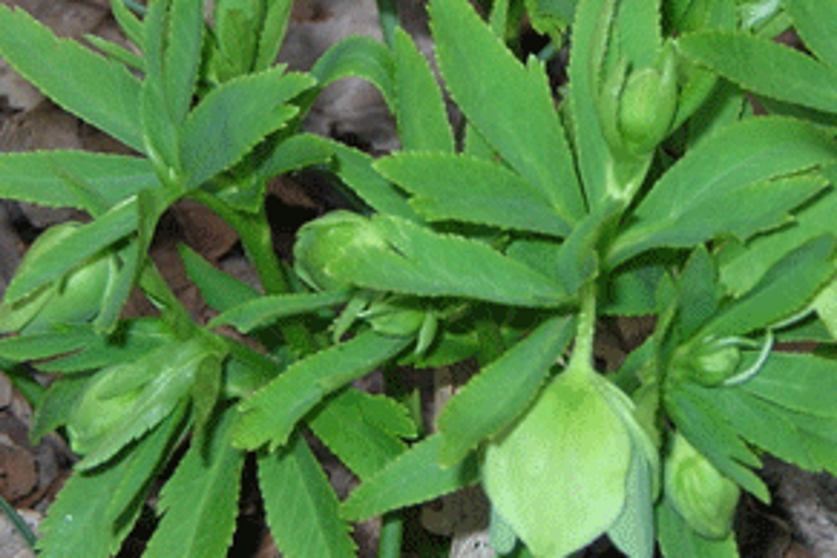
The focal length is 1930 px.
Tell me the distance from the viewpoint to the nodding green flower bell at <565, 464>. Answer: about 33.9cm
Tell me the distance from the viewpoint to the serrated green leaf at <504, 99>. Answer: about 36.2cm
Tell me the distance from the viewpoint to the spot at pixel <576, 176>. Answer: about 36.5cm
Tell me the distance from the viewpoint to the spot at pixel <783, 165>. Answer: about 35.5cm
Tell me the distance from the viewpoint to the spot at pixel <639, 202>. Answer: about 37.0cm
Tell me the distance from the viewpoint to the spot at pixel <406, 314>. Answer: about 37.5cm
The spot at pixel <639, 202> and the serrated green leaf at <504, 99>: distance? Answer: about 3.3cm
